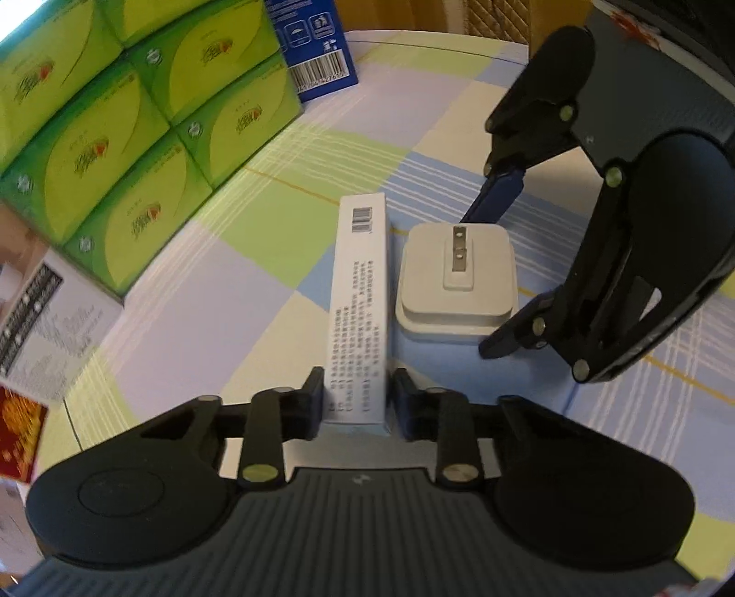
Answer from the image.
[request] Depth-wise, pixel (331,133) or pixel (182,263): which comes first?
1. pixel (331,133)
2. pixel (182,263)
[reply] 2.
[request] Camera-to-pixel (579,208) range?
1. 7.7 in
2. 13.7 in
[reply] 1.
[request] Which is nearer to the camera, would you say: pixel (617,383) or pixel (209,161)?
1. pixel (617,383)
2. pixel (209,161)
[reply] 1.
